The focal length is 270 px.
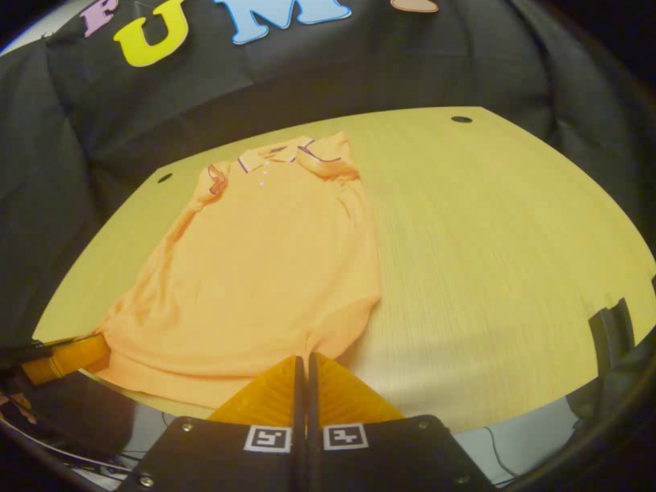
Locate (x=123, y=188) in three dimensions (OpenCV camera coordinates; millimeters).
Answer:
(-845, -279, 800)

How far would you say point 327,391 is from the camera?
0.100 meters

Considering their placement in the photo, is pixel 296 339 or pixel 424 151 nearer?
pixel 296 339

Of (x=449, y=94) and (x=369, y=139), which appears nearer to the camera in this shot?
(x=369, y=139)

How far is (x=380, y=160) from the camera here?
40.3 cm

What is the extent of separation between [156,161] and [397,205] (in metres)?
0.868

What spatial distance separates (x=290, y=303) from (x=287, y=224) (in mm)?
131

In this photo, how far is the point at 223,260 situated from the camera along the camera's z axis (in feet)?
0.982

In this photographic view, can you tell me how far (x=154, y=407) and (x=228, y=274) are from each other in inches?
7.52

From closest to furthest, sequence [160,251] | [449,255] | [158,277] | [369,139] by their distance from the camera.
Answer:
1. [449,255]
2. [158,277]
3. [160,251]
4. [369,139]

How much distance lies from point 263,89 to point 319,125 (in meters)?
0.217

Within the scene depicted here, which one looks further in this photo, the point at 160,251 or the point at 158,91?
the point at 158,91

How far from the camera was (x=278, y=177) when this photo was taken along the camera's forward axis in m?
0.432

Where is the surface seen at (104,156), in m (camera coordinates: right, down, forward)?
(-0.885, -0.417, 0.682)

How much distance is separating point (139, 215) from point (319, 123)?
0.532 m

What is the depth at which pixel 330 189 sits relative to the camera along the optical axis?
36.5 centimetres

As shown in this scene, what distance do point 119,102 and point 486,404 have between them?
117.1 cm

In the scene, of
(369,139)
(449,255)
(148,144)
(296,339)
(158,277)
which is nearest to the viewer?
(296,339)

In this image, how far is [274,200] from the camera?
1.233 feet

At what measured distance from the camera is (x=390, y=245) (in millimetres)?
262

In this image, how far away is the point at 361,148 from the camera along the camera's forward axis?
1.497 feet

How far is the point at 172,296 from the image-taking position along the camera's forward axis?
265 millimetres

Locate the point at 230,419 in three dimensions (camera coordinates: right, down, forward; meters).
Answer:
(-0.035, 0.075, 0.072)
